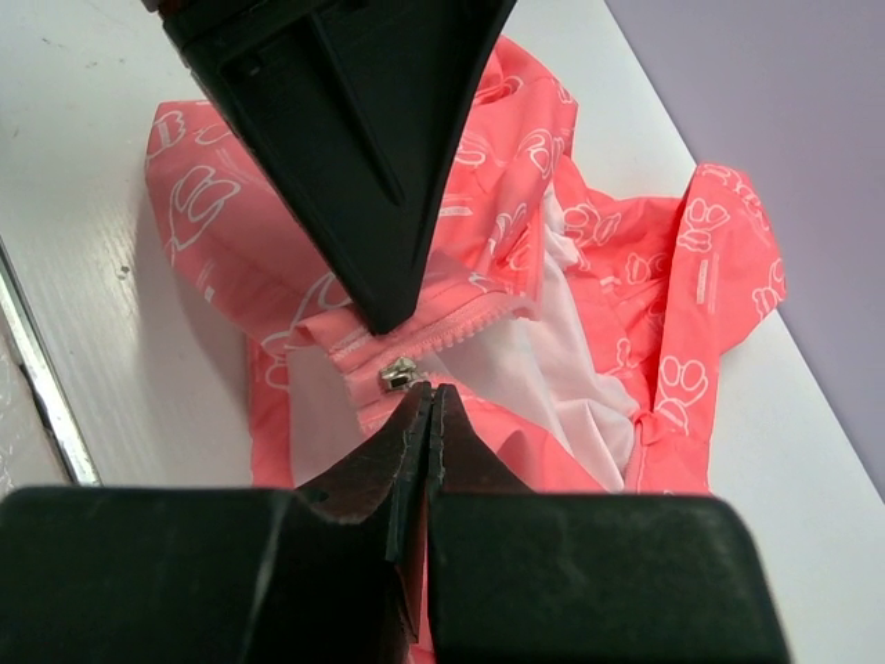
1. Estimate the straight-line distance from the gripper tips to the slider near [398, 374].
About 2.1 centimeters straight-line.
